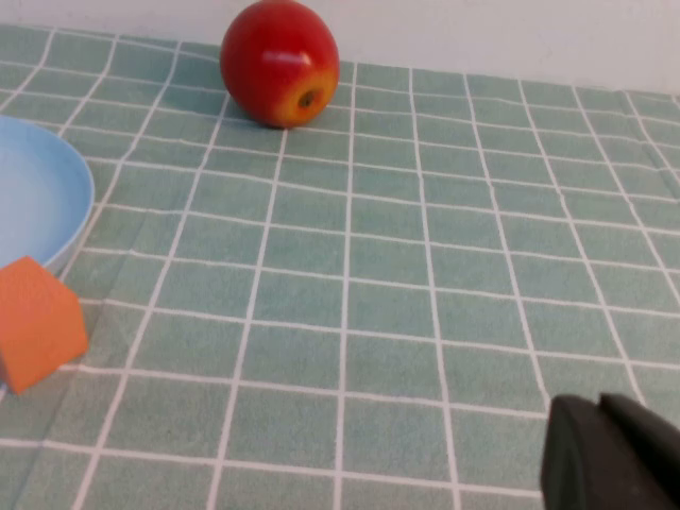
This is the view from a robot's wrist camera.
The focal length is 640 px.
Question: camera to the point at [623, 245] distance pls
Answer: 0.385 meters

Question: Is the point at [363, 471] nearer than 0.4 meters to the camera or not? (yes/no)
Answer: yes

